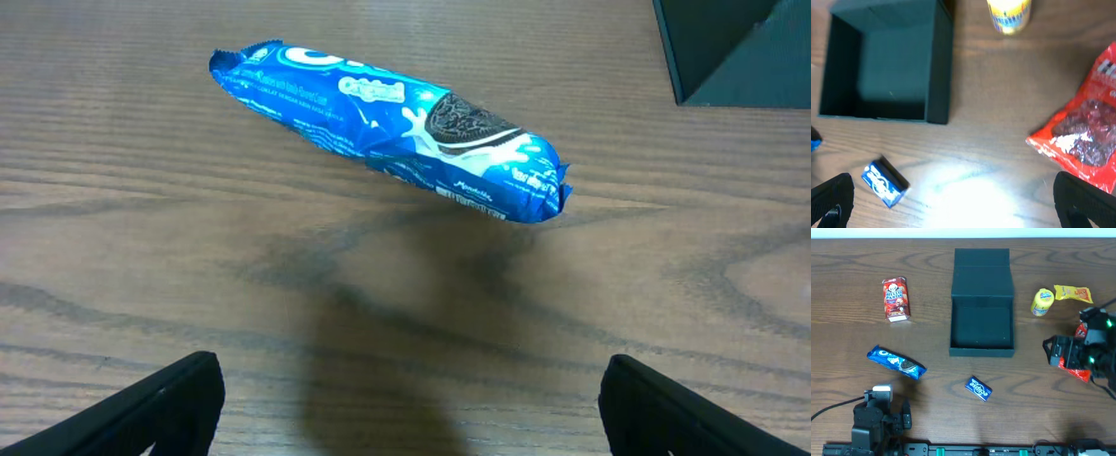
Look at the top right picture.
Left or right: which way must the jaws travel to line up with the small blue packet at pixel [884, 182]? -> Left
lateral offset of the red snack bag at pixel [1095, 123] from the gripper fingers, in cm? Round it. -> 18 cm right
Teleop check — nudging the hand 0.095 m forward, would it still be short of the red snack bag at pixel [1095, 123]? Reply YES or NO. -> YES
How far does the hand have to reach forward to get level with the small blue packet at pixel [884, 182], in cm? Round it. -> 19 cm
